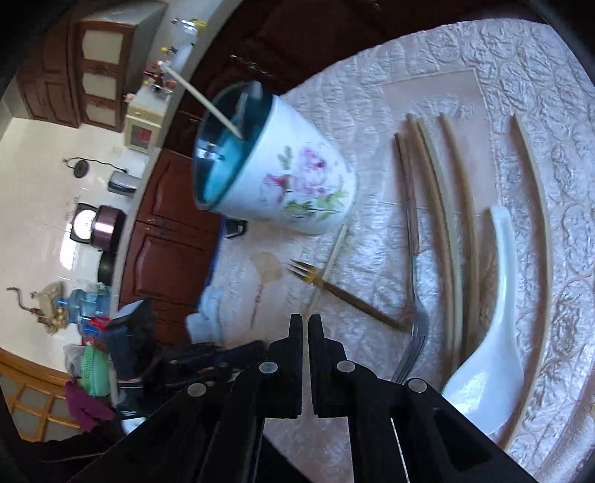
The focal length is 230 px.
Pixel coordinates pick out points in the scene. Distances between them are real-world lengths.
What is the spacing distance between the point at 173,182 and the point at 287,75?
33.20 inches

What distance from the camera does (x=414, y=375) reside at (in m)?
0.136

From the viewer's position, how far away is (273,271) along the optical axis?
292mm

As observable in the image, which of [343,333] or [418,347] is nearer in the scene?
[418,347]

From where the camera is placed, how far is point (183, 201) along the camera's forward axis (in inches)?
43.13

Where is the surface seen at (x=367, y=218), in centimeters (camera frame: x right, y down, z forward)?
(6.1, -4.1, 19.8)

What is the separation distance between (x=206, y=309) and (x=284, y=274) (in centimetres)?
21.6

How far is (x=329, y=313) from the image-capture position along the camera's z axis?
0.210 meters

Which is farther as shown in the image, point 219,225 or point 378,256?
point 219,225

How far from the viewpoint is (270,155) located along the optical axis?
13.2cm

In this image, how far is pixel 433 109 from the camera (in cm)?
13.4

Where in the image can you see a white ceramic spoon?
(505, 315)

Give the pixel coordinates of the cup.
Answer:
(275, 163)

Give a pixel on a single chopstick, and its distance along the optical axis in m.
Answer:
(334,253), 0.220 m

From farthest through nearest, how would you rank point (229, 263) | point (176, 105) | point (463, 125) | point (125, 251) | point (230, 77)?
point (125, 251) > point (176, 105) > point (230, 77) > point (229, 263) > point (463, 125)

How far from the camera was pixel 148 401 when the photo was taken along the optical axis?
0.505 feet

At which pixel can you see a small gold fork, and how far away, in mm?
(316,279), 233 mm

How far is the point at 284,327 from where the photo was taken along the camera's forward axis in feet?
0.828

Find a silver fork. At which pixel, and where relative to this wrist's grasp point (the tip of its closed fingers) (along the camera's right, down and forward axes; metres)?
(415,297), offset (0.083, -0.012, 0.022)

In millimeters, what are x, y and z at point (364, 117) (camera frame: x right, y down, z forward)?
(64, -145, 187)

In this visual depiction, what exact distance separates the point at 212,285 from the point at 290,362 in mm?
389

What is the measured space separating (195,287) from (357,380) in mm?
1274
